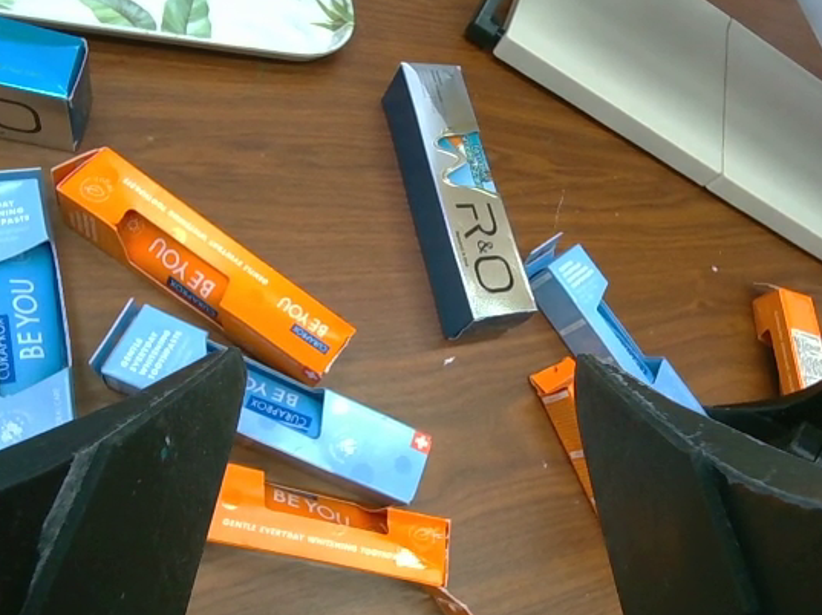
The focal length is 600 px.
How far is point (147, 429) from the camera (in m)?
0.10
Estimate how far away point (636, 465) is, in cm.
10.4
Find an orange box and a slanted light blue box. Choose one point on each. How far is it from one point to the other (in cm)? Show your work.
Orange box: pixel (115, 207), depth ≈ 29.2 cm
Slanted light blue box: pixel (313, 426), depth ≈ 29.4 cm
Offset across the image ≈ 14.5 cm
Depth offset = 29.4 - 29.2 = 0.2 cm
Total distance = sqrt(offset across the image^2 + depth offset^2) = sqrt(14.5^2 + 0.2^2) = 14.5 cm
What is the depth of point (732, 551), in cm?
7.2
